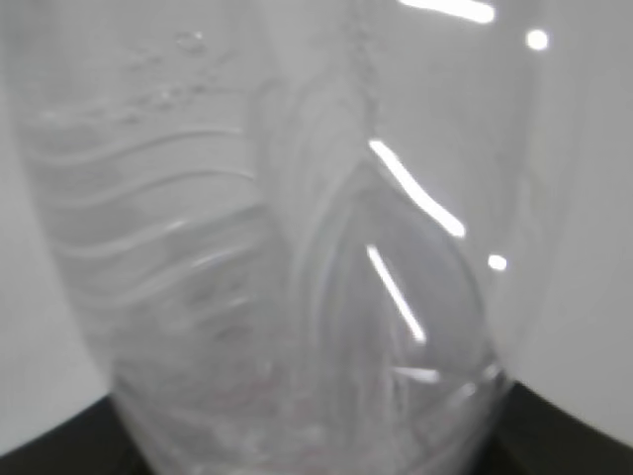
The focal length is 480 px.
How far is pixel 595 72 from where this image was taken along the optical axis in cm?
34.0

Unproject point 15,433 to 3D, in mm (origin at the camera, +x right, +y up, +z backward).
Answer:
(-173, -122, -278)

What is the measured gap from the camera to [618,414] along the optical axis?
0.29 metres

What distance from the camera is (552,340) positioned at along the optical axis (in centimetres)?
31.5

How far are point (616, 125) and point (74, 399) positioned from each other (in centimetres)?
40.4

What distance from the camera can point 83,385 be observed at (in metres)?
0.33

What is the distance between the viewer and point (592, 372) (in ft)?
0.97

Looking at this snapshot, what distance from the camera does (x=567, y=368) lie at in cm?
30.6

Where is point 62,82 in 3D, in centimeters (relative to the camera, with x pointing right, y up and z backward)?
(-15.9, 8.5, -30.3)

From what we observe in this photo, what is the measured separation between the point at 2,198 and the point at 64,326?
0.306 ft

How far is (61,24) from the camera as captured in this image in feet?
1.02

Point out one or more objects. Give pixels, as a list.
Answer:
- clear ribbed bottle (297,257)

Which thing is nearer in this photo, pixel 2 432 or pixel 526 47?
pixel 2 432

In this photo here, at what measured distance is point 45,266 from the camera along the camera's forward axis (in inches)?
12.09

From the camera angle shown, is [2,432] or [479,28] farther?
[479,28]

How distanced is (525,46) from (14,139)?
0.36 metres

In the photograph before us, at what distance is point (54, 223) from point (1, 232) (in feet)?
0.09
